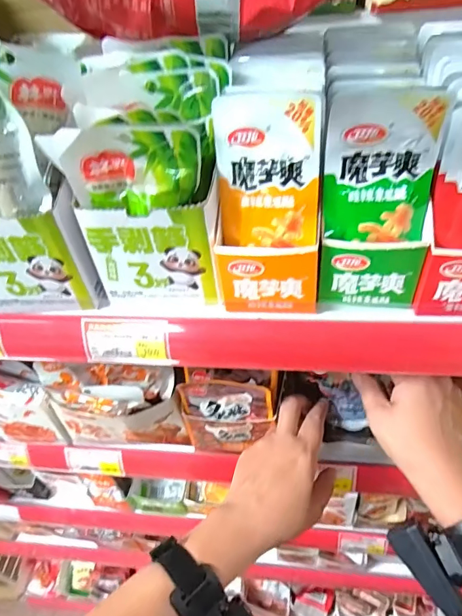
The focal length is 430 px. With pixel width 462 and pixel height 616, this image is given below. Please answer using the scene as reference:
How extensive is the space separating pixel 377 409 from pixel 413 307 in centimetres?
10.7

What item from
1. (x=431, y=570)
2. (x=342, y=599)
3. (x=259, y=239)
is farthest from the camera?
(x=342, y=599)

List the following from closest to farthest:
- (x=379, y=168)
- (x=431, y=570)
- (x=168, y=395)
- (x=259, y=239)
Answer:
(x=379, y=168) < (x=259, y=239) < (x=431, y=570) < (x=168, y=395)

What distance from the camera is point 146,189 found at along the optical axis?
27.9 centimetres

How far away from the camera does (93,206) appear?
0.293 metres

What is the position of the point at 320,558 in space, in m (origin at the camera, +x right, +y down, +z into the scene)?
(0.175, 0.491, 0.841)

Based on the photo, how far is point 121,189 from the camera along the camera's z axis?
284 millimetres

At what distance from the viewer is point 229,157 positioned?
28.8 cm

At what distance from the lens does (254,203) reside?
11.65 inches

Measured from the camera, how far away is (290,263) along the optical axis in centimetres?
29.8

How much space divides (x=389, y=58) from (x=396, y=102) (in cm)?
10.7

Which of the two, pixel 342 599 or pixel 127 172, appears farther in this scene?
pixel 342 599

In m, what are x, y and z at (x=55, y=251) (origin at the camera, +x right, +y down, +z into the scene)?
(-0.128, -0.041, 0.311)

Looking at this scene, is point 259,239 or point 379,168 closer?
point 379,168

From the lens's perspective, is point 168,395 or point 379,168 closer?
point 379,168

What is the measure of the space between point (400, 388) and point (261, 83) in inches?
10.57

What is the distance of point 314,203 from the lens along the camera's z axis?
29.0 cm

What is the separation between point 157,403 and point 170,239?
21.4 cm

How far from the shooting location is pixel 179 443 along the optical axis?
51.1 cm

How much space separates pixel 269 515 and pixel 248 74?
0.344 metres

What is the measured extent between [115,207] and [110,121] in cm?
5.5

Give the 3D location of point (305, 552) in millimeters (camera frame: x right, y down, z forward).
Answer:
(142, 469, 822)

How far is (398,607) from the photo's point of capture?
973 mm
